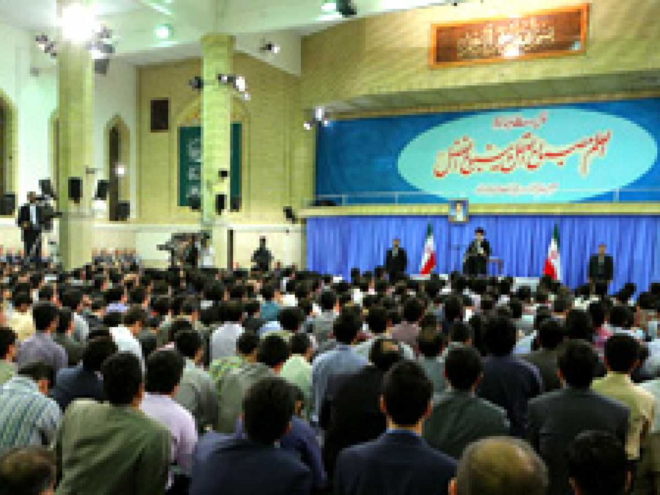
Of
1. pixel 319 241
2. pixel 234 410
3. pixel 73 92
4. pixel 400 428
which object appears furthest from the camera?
pixel 319 241

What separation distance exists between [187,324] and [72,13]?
6.33 metres

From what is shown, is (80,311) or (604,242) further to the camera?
(604,242)

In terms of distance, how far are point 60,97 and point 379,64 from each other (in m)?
7.05

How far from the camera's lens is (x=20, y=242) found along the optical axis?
13.8 metres

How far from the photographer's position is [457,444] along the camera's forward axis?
2.09m

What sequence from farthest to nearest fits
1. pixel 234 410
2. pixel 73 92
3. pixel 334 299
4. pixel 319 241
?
pixel 319 241
pixel 73 92
pixel 334 299
pixel 234 410

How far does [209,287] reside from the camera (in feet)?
18.7

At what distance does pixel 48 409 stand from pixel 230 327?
171 centimetres

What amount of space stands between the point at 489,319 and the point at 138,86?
16948 millimetres

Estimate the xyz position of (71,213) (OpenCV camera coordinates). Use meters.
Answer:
(-4.73, -0.63, 10.38)

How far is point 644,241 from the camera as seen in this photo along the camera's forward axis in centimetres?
1098

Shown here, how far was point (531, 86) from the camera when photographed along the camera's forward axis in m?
12.4

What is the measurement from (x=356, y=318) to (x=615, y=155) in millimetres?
11337

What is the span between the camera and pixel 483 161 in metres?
13.8

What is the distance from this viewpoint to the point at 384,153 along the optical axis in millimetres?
14984

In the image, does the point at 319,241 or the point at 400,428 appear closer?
the point at 400,428

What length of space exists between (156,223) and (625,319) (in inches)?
601

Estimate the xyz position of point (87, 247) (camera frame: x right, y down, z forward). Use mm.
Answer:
(-4534, 5, 10602)

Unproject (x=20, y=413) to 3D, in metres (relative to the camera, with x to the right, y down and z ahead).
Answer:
(-1.16, 0.62, 2.12)

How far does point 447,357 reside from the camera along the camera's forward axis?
2244 mm

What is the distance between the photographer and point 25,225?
28.7 feet

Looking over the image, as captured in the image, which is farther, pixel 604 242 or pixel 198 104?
pixel 198 104
